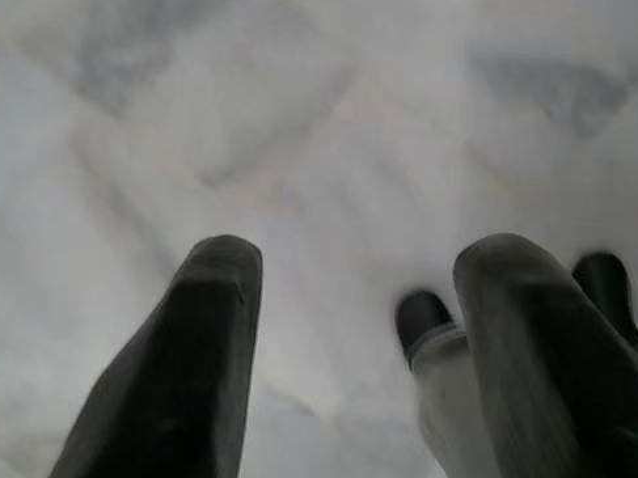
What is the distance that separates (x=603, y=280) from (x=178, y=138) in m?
0.544

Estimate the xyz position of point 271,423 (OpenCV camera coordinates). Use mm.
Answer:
(-59, 231, 665)

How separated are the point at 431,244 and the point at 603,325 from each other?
1.929 ft

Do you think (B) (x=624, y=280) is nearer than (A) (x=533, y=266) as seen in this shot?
No

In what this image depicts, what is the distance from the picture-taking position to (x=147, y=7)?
2.157 feet

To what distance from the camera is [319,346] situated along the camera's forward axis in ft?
2.164

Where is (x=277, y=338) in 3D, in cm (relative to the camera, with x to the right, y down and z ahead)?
(-5.2, 12.4, 66.2)

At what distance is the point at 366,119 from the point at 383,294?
0.707ft

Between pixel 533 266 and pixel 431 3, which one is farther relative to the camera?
pixel 431 3

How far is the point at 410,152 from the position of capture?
2.114 feet

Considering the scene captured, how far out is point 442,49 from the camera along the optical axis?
0.638 metres

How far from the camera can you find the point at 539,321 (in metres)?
0.070

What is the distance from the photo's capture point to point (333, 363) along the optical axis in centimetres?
65.9

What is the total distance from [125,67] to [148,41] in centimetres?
4.4

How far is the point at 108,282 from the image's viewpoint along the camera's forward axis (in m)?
0.670

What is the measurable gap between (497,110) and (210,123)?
1.158ft

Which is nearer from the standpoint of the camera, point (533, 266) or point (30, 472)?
point (533, 266)

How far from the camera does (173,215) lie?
663 mm

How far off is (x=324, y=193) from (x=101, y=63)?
0.327 meters

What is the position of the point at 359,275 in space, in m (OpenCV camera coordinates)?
(0.050, 0.045, 0.654)

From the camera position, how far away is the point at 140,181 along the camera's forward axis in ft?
2.177
